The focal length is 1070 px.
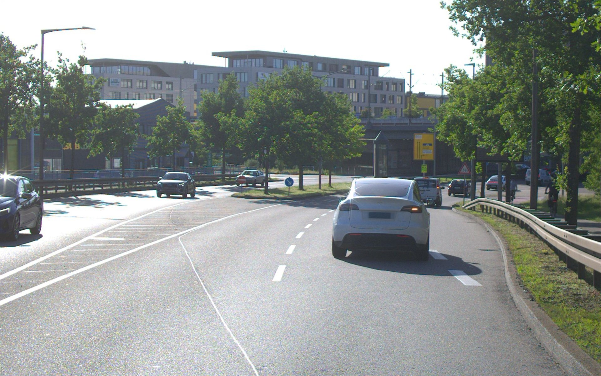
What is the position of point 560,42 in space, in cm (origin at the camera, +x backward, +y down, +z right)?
(-2321, -305, 568)

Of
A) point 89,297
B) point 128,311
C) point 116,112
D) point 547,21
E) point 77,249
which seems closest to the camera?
point 128,311

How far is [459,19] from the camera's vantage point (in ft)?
79.8

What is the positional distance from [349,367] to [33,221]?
16.9 meters

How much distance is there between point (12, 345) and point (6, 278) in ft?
21.0

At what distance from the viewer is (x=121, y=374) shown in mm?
8371

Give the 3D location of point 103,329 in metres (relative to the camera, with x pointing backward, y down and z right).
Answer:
(-10.96, 1.47, -1.99)

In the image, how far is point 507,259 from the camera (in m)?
23.4

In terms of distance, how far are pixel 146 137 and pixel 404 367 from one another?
65.3 meters

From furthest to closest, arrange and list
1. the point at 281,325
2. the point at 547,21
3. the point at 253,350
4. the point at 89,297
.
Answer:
the point at 547,21, the point at 89,297, the point at 281,325, the point at 253,350

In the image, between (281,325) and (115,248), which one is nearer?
(281,325)

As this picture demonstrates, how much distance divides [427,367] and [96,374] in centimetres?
279

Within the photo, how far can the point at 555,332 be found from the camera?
10.4 meters

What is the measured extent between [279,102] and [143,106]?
10436mm

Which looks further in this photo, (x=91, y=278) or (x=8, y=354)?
(x=91, y=278)

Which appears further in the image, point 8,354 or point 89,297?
point 89,297

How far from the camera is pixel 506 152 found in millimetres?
46744

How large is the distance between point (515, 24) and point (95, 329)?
14845mm

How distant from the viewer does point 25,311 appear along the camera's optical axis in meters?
12.1

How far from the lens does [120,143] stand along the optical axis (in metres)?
72.6

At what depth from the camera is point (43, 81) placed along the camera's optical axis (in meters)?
49.6

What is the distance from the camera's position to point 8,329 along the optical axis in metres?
10.8

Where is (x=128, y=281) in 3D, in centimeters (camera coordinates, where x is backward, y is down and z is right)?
(-1591, 144, -252)
